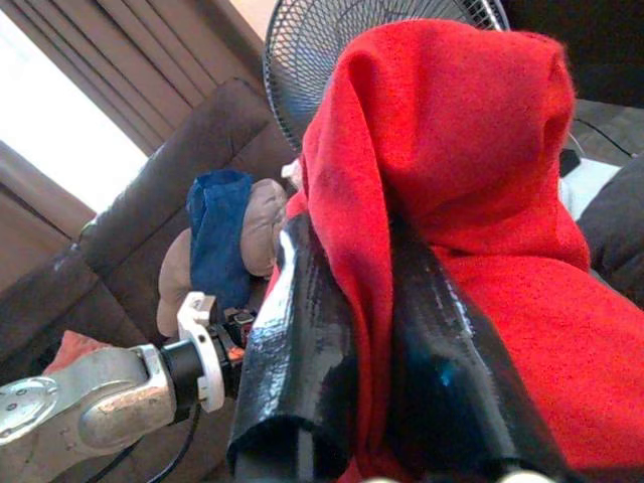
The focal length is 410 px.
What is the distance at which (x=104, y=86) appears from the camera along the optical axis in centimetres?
122.0

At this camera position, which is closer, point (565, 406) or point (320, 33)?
point (565, 406)

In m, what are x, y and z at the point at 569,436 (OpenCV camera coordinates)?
(0.045, 0.036, 0.073)

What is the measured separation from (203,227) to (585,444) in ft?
2.998

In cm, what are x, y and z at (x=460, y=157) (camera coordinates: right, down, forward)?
(2.4, -1.3, 7.0)

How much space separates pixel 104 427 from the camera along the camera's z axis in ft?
0.910

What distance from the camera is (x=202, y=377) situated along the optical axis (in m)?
0.311

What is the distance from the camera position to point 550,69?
7.1 centimetres

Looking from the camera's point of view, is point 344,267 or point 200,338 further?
point 200,338

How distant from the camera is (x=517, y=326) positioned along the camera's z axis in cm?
8.6

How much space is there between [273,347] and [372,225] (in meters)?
0.023

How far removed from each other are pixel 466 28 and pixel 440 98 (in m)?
0.014

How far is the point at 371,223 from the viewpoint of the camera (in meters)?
0.062

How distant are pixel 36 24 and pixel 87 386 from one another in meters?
1.306

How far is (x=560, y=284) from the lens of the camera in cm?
9.3

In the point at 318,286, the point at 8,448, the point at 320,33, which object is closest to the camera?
the point at 318,286

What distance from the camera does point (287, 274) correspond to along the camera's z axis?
0.066 m

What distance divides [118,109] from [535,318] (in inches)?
55.00

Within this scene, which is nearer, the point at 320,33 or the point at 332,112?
the point at 332,112

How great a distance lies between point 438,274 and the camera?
65 mm

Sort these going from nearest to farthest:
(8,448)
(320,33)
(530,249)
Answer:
(530,249) < (8,448) < (320,33)

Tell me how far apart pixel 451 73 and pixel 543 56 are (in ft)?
0.048

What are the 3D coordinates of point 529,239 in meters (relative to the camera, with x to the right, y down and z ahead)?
(0.049, 0.001, 0.096)
